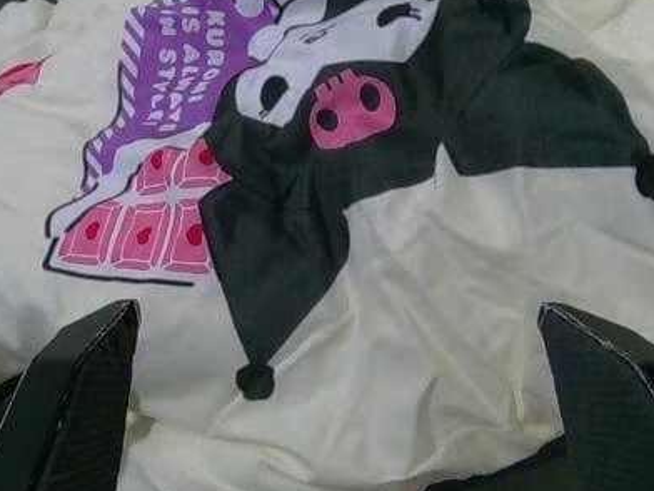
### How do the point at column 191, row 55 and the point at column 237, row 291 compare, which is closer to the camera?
the point at column 237, row 291

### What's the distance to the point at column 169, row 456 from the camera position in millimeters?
295 mm

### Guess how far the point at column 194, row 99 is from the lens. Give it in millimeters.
339 mm

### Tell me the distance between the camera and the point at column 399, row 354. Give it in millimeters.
258 mm

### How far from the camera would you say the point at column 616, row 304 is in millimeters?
224 mm

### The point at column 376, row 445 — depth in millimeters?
261 mm

